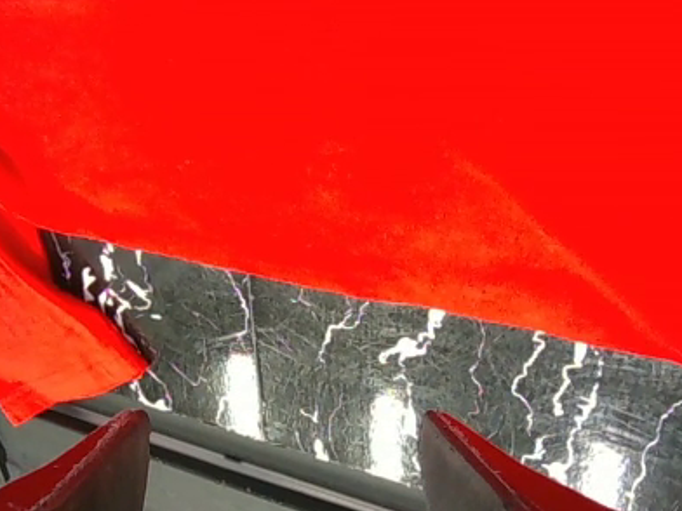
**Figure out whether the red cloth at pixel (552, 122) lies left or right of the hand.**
I'd say right.

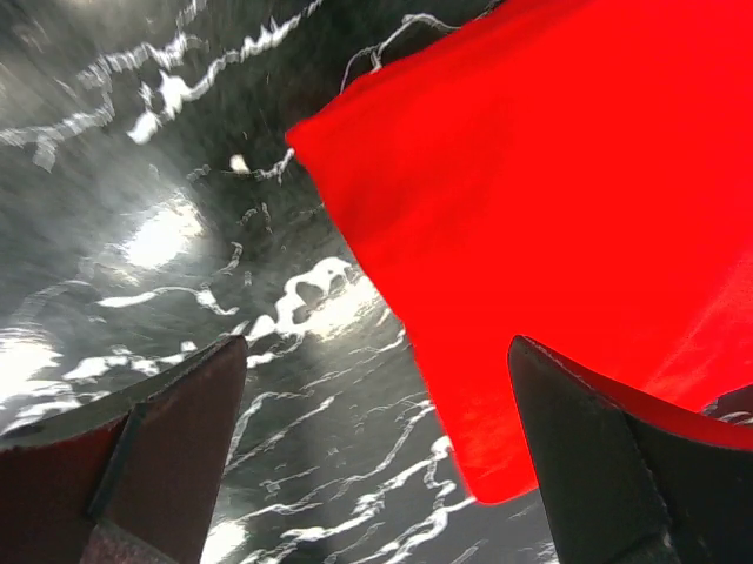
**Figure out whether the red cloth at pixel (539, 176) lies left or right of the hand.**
I'd say right.

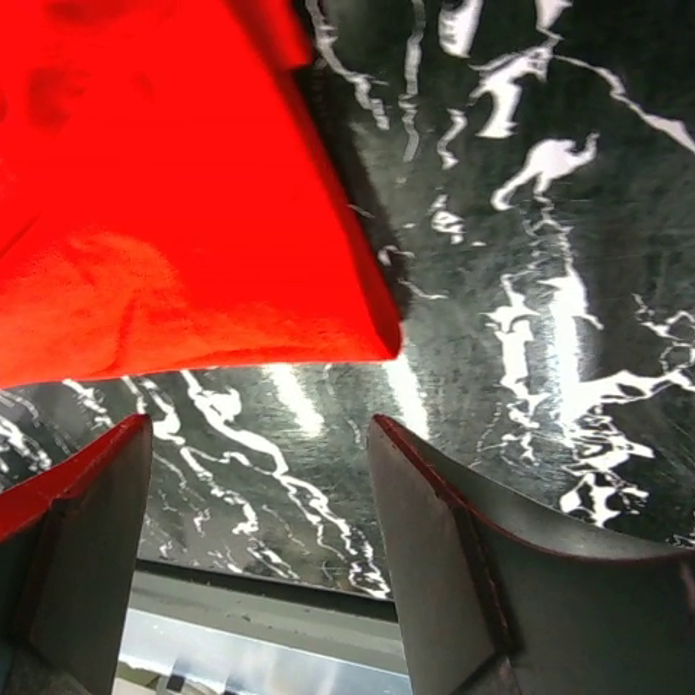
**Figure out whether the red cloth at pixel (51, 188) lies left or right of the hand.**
I'd say left.

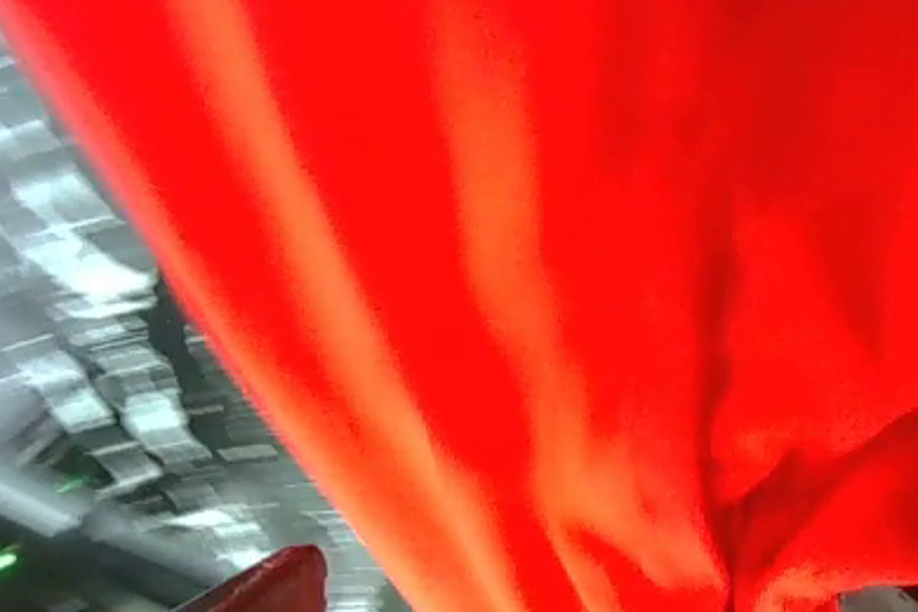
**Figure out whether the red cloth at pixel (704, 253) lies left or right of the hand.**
I'd say right.

